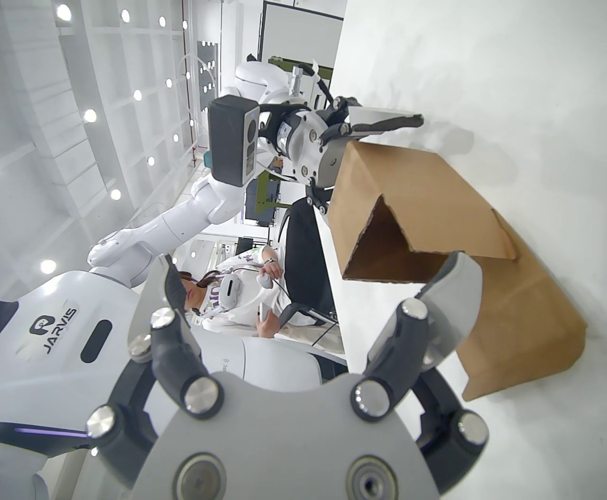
depth at pixel (501, 343) = 120 mm
pixel (198, 296) depth (from camera) = 1007 mm
pixel (239, 14) z distance from camera = 5189 mm
estimated depth of pixel (129, 50) = 4238 mm
viewer distance to pixel (146, 374) = 72 mm
depth reading for pixel (67, 124) = 3621 mm
depth of pixel (110, 356) = 336 mm
